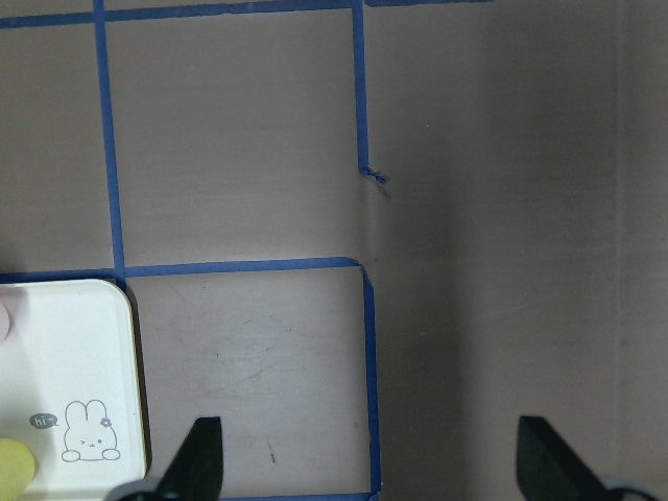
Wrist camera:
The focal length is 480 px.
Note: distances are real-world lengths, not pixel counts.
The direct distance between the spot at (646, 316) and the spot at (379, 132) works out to 313mm.
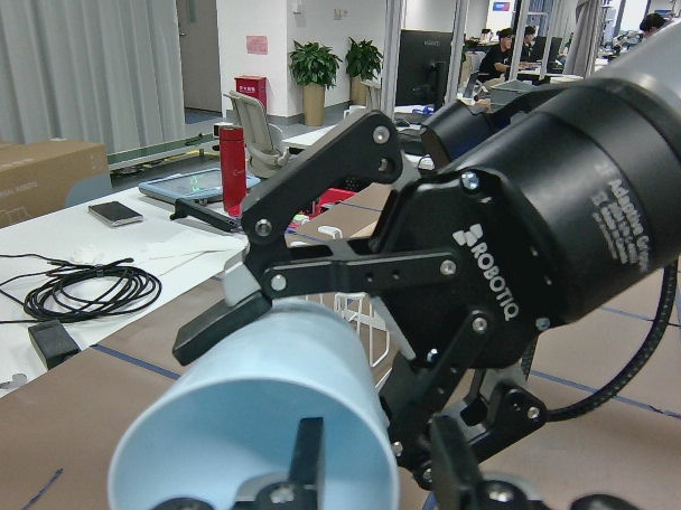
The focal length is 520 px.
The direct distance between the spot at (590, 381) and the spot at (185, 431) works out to 627mm.
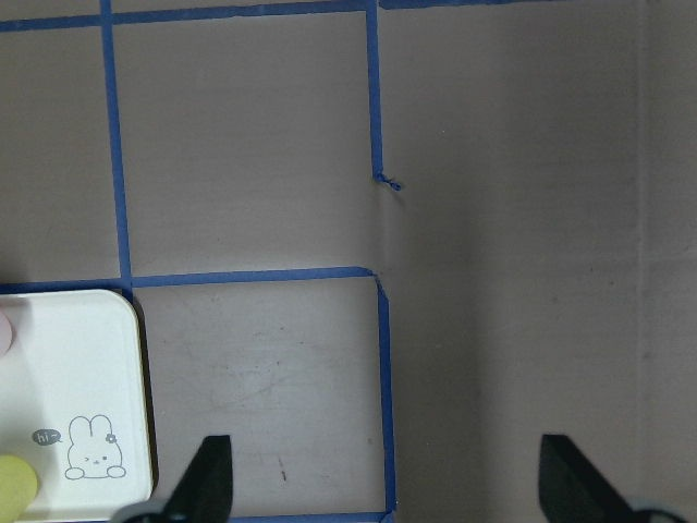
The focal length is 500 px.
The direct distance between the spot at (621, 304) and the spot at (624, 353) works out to 47mm.
